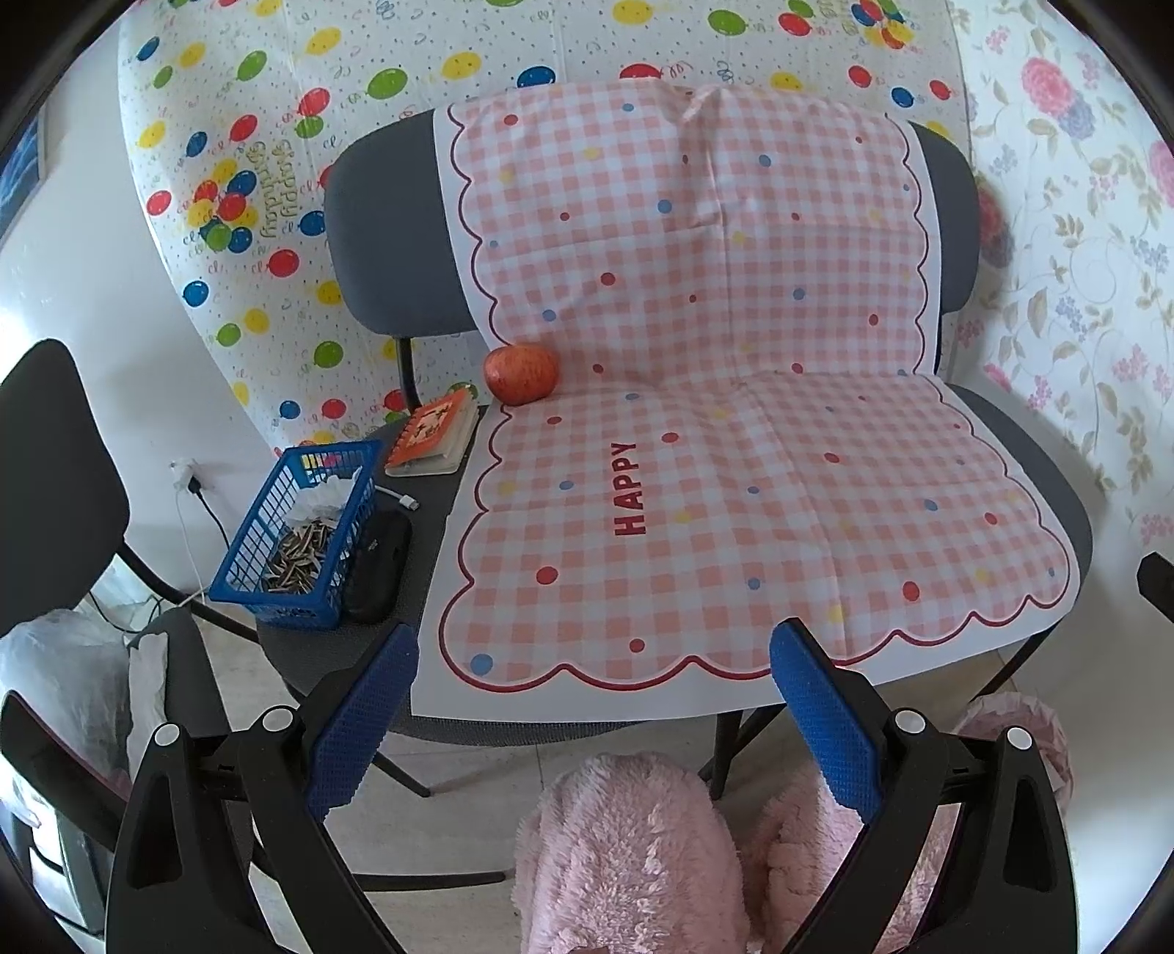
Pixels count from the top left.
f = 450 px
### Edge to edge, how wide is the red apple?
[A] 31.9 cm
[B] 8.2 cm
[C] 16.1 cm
[B] 8.2 cm

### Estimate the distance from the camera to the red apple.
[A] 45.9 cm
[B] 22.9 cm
[A] 45.9 cm

